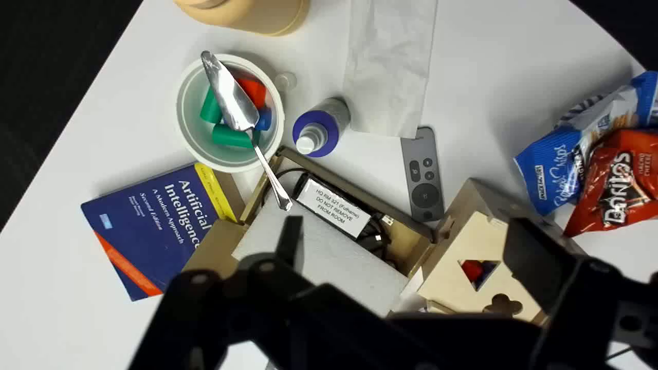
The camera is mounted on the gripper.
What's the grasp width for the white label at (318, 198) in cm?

3.8

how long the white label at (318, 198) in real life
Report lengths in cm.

10.2

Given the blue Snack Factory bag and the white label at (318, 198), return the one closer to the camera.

blue Snack Factory bag

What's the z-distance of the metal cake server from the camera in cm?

48.9

